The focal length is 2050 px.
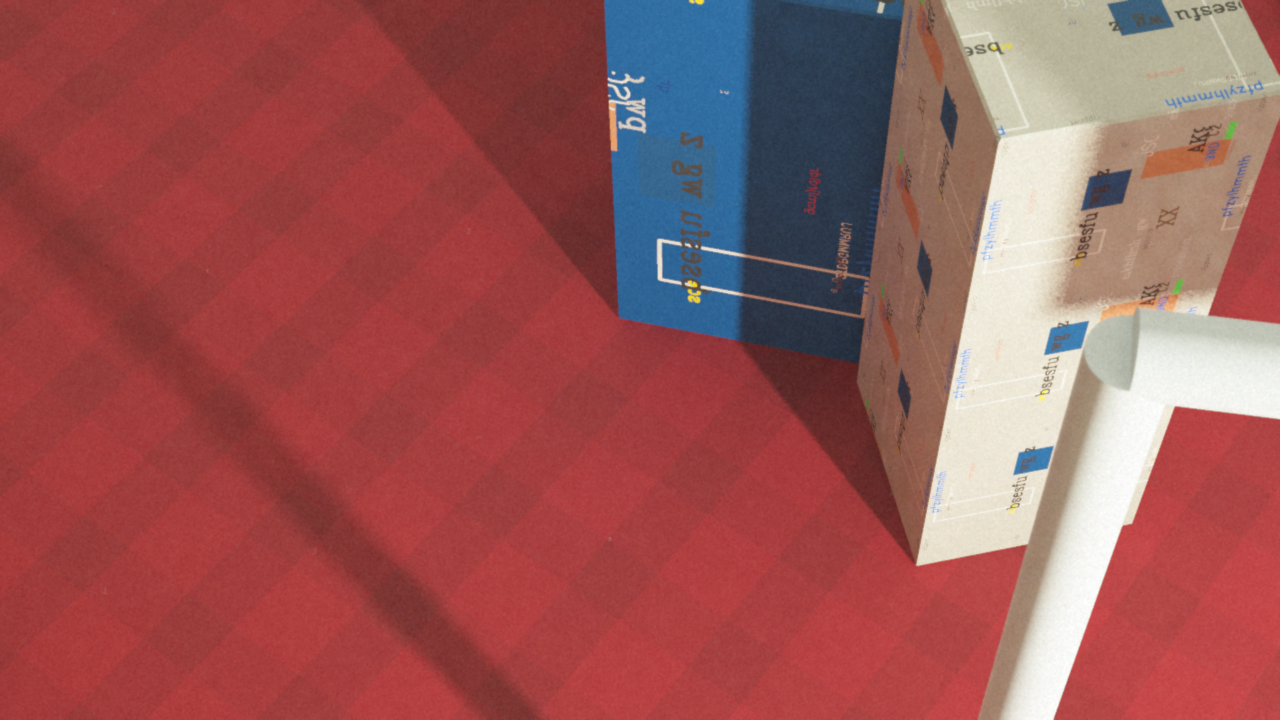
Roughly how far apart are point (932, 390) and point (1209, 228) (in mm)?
94

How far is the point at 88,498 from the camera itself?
65.6 centimetres

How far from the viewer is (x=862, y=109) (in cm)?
57.6

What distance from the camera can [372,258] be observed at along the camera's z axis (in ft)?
2.322

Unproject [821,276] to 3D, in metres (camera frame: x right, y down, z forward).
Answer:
(0.057, -0.026, 0.645)

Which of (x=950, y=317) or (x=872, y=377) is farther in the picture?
(x=872, y=377)

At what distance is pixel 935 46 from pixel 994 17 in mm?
21

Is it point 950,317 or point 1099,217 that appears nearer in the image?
point 1099,217

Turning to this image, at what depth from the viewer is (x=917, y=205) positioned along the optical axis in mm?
553

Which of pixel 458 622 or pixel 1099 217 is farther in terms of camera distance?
pixel 458 622

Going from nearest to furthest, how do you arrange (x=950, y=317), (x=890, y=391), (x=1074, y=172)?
(x=1074, y=172) → (x=950, y=317) → (x=890, y=391)

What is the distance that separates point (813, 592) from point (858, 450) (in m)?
0.054

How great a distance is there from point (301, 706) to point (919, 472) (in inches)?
7.76

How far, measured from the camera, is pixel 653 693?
61.4 centimetres

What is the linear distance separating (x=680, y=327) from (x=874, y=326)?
7.9 centimetres

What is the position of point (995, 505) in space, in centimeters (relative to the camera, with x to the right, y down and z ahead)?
(10.6, 4.3, 61.4)

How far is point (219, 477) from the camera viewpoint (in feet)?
2.163

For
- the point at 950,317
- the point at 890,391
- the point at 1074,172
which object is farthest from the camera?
the point at 890,391

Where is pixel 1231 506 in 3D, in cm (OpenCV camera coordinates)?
(18.6, 4.6, 64.7)

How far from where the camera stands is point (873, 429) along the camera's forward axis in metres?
0.662

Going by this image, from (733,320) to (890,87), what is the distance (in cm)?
13.1

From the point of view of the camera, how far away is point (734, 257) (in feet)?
2.124

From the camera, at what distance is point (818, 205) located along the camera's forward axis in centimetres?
61.6
